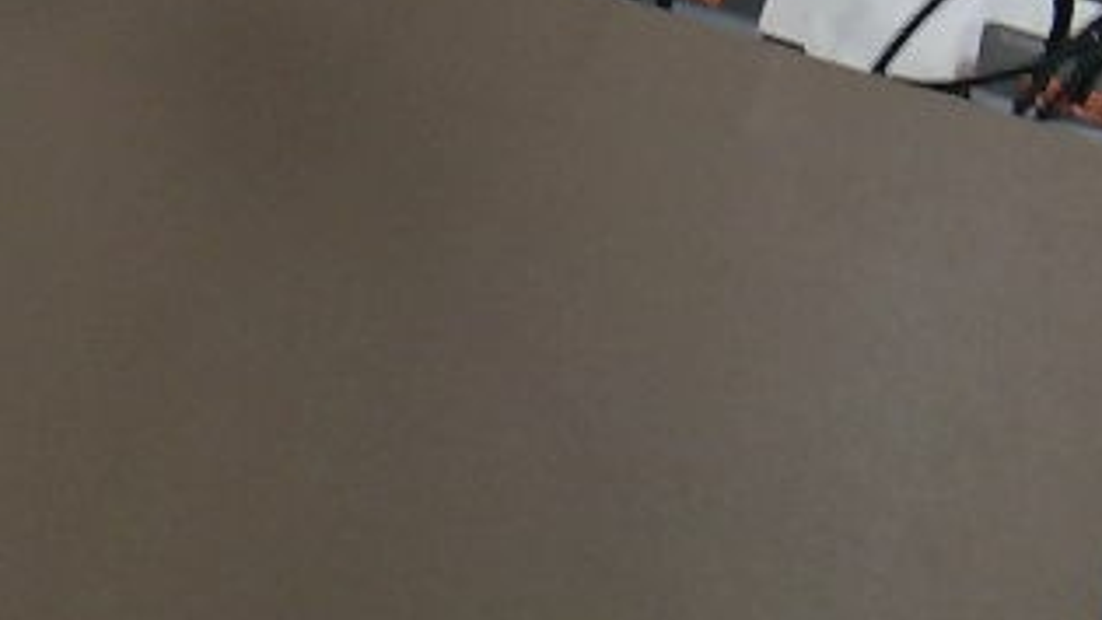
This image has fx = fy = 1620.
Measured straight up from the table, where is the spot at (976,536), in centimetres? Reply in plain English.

Its height is 0.0 cm.

